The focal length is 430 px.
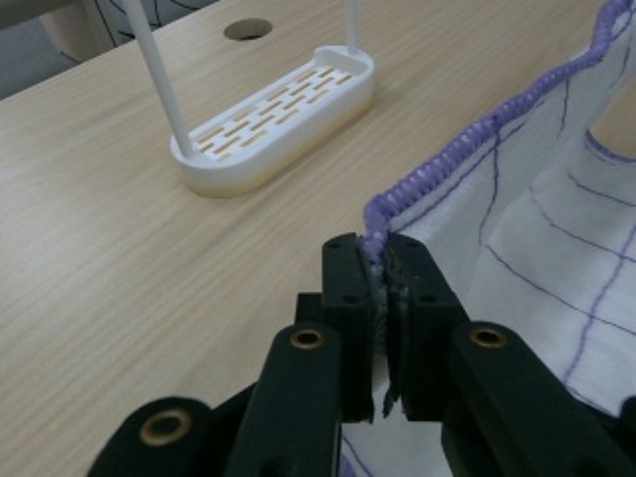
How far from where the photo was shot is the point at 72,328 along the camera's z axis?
0.729ft

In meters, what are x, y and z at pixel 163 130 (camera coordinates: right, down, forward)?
(-0.116, -0.082, 0.330)

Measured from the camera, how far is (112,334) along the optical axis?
0.218m

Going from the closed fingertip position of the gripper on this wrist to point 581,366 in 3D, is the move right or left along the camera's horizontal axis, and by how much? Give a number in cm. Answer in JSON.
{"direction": "right", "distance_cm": 10.3}

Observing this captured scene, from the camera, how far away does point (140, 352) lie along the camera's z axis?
0.689 ft

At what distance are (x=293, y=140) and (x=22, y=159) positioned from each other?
0.661 ft

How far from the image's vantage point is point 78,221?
0.273 m

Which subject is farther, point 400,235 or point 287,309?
point 287,309

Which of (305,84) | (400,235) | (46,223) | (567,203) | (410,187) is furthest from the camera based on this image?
(305,84)

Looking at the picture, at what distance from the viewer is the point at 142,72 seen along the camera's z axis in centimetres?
39.1

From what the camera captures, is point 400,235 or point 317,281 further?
point 317,281

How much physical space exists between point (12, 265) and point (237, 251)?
0.427 ft

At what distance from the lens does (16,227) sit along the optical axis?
274 mm

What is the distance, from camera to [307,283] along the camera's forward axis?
0.746 feet

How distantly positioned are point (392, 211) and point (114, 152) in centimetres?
25.8

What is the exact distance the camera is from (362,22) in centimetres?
42.2

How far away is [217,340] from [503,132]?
0.515 ft

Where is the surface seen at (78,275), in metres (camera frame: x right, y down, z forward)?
(-0.133, 0.020, 0.244)

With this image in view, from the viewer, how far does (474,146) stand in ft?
0.489

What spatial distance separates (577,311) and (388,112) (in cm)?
19.0

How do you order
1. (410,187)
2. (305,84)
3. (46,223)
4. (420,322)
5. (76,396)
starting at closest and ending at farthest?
(420,322)
(410,187)
(76,396)
(46,223)
(305,84)

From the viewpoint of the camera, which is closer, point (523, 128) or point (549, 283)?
point (523, 128)

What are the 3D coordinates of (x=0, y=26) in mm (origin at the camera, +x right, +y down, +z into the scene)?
(-911, -610, 1273)

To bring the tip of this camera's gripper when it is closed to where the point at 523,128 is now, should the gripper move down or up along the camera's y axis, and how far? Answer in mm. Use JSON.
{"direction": "up", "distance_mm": 50}

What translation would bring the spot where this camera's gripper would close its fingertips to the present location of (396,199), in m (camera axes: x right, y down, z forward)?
(0.010, -0.020, 0.020)

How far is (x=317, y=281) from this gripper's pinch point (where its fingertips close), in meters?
0.117

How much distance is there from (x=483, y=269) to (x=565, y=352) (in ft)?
0.178
